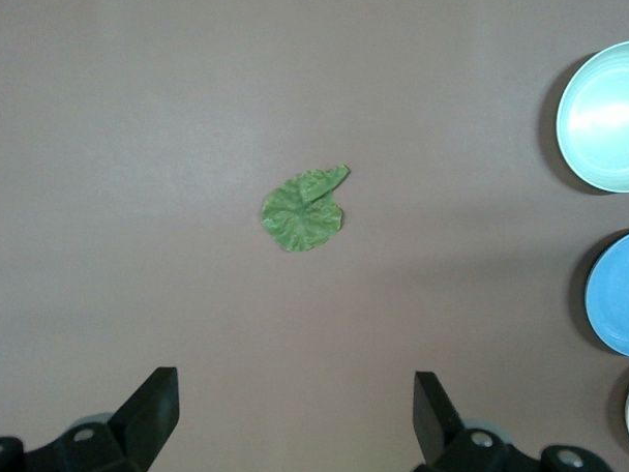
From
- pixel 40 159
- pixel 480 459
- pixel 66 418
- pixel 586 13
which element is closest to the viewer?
pixel 480 459

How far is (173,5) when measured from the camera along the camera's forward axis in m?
0.558

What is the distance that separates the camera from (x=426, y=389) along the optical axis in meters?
0.131

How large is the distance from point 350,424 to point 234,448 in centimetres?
19.3

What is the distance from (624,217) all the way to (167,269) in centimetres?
67.7

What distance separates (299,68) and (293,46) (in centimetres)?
3.2

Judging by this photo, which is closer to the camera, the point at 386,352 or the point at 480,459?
the point at 480,459

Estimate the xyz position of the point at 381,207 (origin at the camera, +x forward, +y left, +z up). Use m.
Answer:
(0.582, -0.097, 0.041)

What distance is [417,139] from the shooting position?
56.6 centimetres

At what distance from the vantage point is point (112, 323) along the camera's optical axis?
62.7cm

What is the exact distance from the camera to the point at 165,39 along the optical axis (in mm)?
565

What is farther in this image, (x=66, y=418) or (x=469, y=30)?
(x=66, y=418)

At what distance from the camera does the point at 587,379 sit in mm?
601

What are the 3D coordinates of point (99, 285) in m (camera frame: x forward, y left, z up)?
(0.619, 0.330, -0.076)

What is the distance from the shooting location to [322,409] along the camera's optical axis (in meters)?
0.629

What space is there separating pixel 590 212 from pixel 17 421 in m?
0.952

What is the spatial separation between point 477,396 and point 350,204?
36.0 centimetres

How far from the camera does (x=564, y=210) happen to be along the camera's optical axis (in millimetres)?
569

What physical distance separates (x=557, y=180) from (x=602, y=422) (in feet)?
1.270

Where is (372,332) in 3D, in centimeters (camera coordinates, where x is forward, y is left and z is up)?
(60.8, -8.9, -14.8)

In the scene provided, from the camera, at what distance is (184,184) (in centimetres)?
59.1

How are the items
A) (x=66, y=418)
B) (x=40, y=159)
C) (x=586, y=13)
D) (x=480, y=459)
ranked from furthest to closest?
(x=66, y=418), (x=40, y=159), (x=586, y=13), (x=480, y=459)
